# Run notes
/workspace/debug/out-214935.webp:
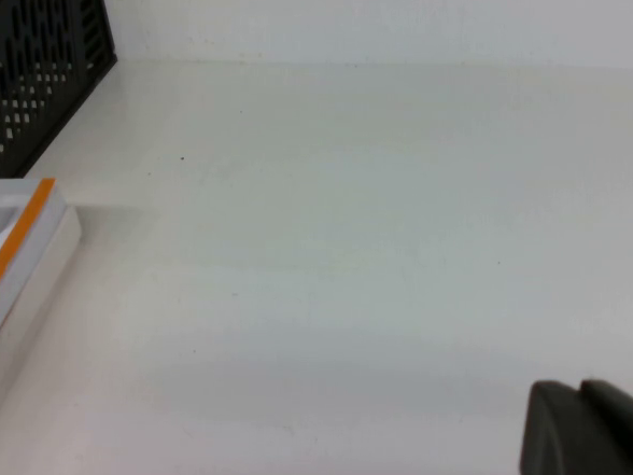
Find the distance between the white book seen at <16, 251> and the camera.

32.9 cm.

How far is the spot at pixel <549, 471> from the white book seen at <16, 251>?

29.6 cm.

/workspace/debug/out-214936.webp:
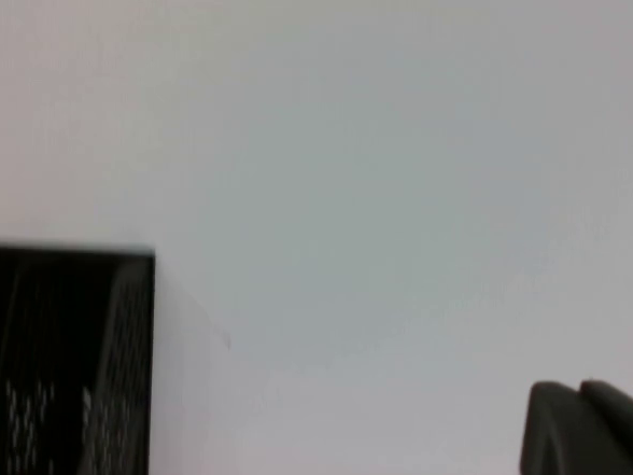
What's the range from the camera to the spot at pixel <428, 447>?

56.5 cm.

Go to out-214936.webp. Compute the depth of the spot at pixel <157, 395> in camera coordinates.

57.4 cm.

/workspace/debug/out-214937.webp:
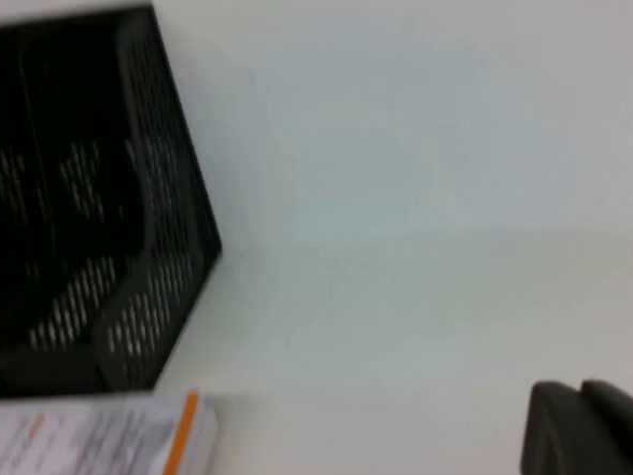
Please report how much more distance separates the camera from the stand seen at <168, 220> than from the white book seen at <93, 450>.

13.8 cm.

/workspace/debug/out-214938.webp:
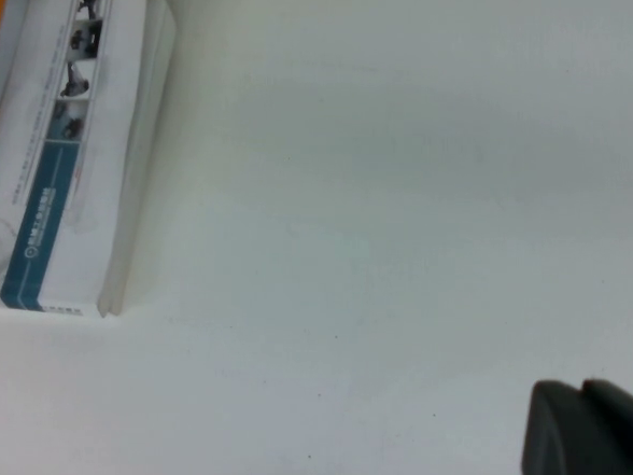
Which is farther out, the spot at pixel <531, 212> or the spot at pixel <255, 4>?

The spot at pixel <255, 4>.

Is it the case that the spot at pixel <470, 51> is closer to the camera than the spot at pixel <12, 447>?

No.

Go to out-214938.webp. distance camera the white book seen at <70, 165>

36.4 cm.

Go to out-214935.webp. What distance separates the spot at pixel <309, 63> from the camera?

58.8 cm.

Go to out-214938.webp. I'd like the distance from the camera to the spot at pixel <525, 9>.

41.8 cm.

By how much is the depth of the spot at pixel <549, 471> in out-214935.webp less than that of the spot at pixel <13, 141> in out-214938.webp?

27.1 cm.

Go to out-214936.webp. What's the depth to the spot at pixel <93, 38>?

54.6 cm.

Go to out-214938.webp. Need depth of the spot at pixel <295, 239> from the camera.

37.4 cm.

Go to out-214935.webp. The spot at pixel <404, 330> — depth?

33.7 cm.

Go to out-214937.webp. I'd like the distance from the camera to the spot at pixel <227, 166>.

65.6 cm.

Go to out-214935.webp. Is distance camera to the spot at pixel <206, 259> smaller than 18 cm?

No.

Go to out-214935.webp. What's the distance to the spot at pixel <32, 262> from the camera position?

34.2 cm.

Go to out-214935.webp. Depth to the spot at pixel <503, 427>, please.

29.1 cm.

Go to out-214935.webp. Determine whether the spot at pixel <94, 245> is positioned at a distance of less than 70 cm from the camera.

Yes.

